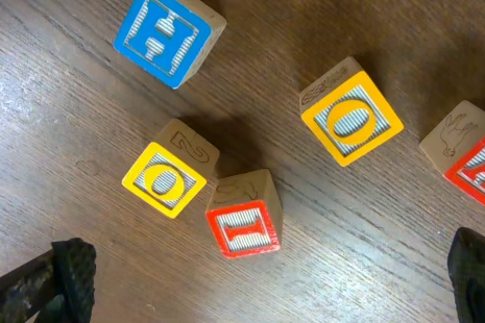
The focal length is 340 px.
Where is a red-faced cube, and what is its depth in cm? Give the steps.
Pixel: (243, 213)
Edges: (235, 175), (253, 254)
Span in the image = √((253 − 235)² + (254 − 175)²) = 81 px
Physical span ≈ 4.0 cm
Depth = focal length × physical span / span in the image = 340 × 4.0 / 81 = 16.8 cm
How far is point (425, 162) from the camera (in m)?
0.170
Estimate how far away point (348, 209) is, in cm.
18.5
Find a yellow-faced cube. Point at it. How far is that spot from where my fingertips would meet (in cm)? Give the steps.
Where the fingertips would meet: pixel (258, 255), depth ≈ 9.5 cm
Yellow-faced cube: pixel (349, 118), depth ≈ 13.3 cm
Forward = object depth − fingertip depth = 13.3 − 9.5 = 3.8 cm
Right of the fingertips ≈ 3.6 cm
Down from the fingertips ≈ -4.1 cm
Straight-line distance = √(forward² + right² + down²) = √(3.8² + 3.6² + (-4.1)²) = 6.6 cm
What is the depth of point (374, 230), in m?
0.189
